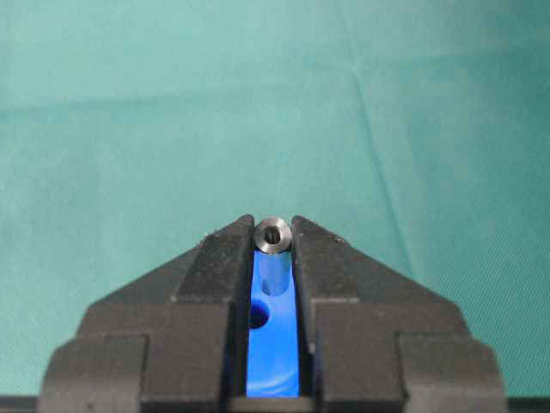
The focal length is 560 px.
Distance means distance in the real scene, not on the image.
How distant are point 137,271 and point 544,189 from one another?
227mm

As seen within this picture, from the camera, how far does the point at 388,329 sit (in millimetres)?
87

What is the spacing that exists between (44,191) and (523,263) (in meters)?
0.26

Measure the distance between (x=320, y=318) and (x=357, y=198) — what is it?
21.9cm

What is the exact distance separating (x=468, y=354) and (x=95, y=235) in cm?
25.0

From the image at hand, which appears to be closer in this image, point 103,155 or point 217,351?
point 217,351

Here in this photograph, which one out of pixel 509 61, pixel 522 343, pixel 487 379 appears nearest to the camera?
pixel 487 379

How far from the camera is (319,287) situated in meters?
0.10

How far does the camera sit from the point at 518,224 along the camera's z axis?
0.985 ft

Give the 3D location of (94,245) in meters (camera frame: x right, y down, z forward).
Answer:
(-0.094, 0.016, 0.296)

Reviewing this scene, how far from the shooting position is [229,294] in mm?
102

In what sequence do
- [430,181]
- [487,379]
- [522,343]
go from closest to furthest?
[487,379] < [522,343] < [430,181]

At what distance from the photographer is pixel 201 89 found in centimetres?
34.7

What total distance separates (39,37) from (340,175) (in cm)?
22.2

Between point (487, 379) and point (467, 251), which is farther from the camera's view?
point (467, 251)

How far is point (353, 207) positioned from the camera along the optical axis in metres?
0.31

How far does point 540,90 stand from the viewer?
0.34 metres

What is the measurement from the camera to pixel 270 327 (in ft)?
0.74

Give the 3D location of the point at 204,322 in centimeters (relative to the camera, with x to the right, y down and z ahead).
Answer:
(-1.1, 1.7, 9.0)

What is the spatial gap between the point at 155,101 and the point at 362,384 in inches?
11.51

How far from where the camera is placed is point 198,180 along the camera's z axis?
0.32m

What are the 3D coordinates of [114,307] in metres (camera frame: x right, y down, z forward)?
(-0.026, 0.015, 0.092)

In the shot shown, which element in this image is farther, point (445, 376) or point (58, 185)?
point (58, 185)
